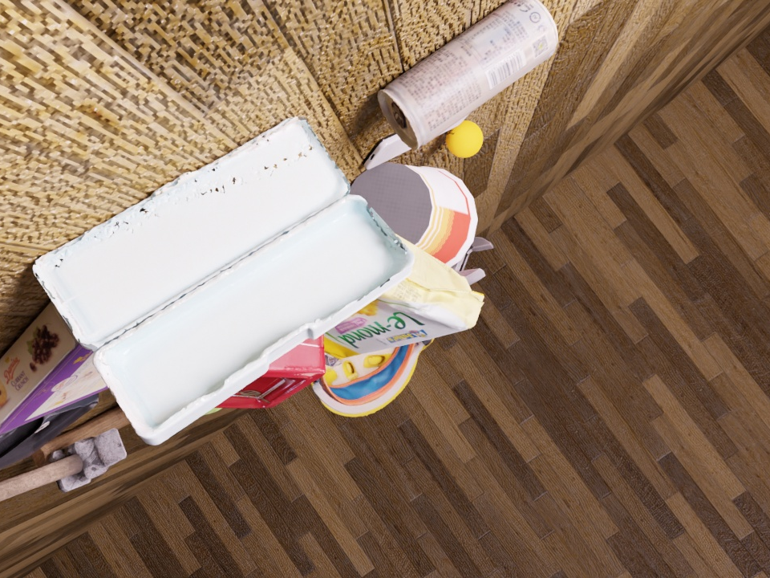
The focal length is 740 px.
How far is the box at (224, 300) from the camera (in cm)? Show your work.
Edge pixels: (98, 373), (363, 199)
Physical span ≈ 19.5 cm
Apparent span = sqrt((363 - 98)^2 + (373 - 199)^2) = 317 px
Distance from the camera = focal length * physical span / apparent span = 740 * 19.5 / 317 = 45.5 cm
